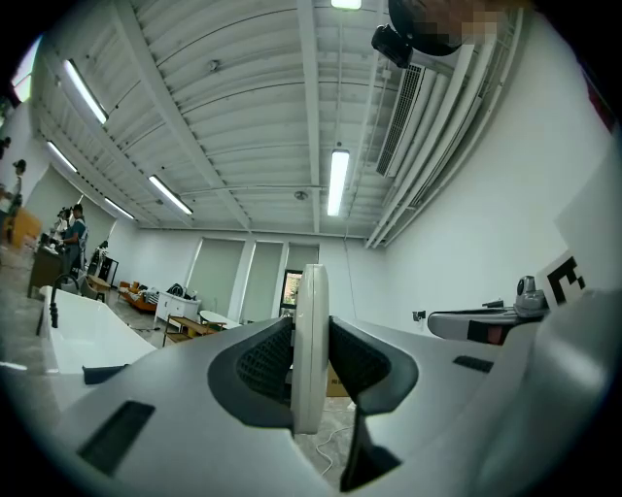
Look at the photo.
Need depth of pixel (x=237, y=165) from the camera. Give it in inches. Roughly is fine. 88 inches
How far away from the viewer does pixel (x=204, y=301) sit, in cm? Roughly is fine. 354 centimetres
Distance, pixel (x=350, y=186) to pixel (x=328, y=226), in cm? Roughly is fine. 163 centimetres
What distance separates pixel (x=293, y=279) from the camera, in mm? 3825 millimetres
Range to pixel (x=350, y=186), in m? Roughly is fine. 2.31 metres
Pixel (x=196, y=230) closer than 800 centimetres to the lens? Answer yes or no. yes
